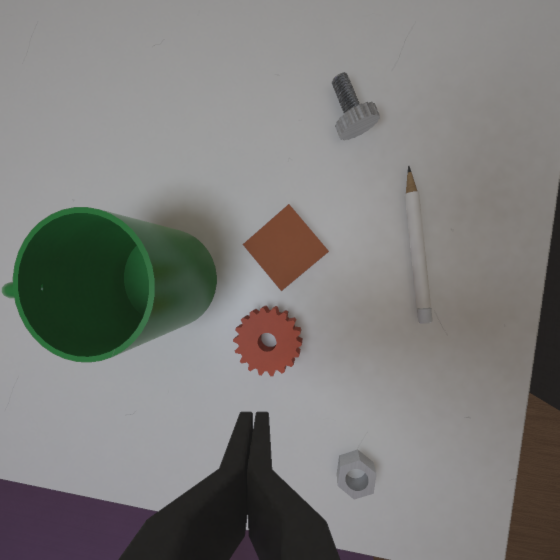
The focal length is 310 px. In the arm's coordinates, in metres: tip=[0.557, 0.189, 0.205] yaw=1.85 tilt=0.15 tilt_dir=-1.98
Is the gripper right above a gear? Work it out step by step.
Gear: pixel (263, 352)
Spot straight below the gripper: (288, 350)
Error right in the image ≈ -0.018 m
Error up in the image ≈ -0.002 m
Image right, in the arm's axes = (cos(yaw), sin(yaw)) = (cos(1.85), sin(1.85)) = (-0.276, 0.961)
Image up, in the arm's axes = (-sin(yaw), cos(yaw)) = (-0.961, -0.276)
Move = error right × image right + error up × image up = -0.018 × (-0.276, 0.961) + (-0.002) × (-0.961, -0.276) = (0.007, -0.017) m
Goal = tip + move = (0.557, 0.189) + (0.007, -0.017) = (0.564, 0.172) m
Distance to move = √(0.007² + (-0.017)²) = 0.018 m
Lined up (within 0.02 m)? 0.018 < 0.02, so yes
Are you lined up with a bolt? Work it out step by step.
Bolt: pixel (355, 115)
Spot straight below the gripper: (288, 350)
Error right in the image ≈ 0.044 m
Error up in the image ≈ 0.157 m
Image right, in the arm's axes = (cos(yaw), sin(yaw)) = (cos(1.85), sin(1.85)) = (-0.276, 0.961)
Image up, in the arm's axes = (-sin(yaw), cos(yaw)) = (-0.961, -0.276)
Move = error right × image right + error up × image up = 0.044 × (-0.276, 0.961) + 0.157 × (-0.961, -0.276) = (-0.163, -0.001) m
Goal = tip + move = (0.557, 0.189) + (-0.163, -0.001) = (0.394, 0.188) m
Distance to move = √((-0.163)² + (-0.001)²) = 0.163 m
Lined up (within 0.02 m)? 0.163 ≥ 0.02, so no
